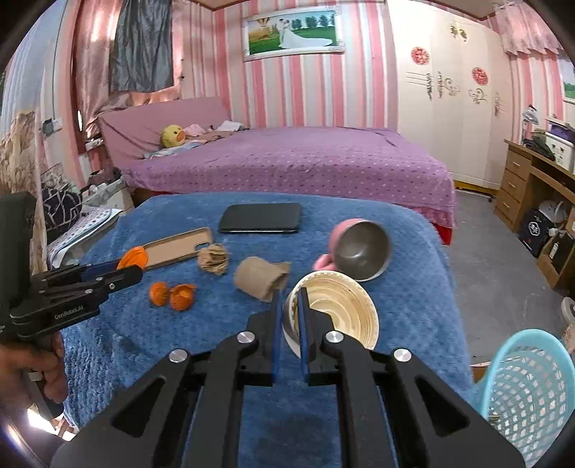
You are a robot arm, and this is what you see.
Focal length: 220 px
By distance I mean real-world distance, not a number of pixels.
The straight-line distance between pixel (402, 282) and pixel (343, 130) is 204.1 cm.
The straight-line distance between pixel (127, 284) and pixel (246, 159) is 100.4 cm.
The straight-line distance between pixel (230, 144) and pixel (308, 165) is 86.2 cm.
Ranking pixel (402, 282) and pixel (127, 284) by depth, the farther comes out as pixel (402, 282).
The depth of pixel (230, 144) is 152.9 cm.
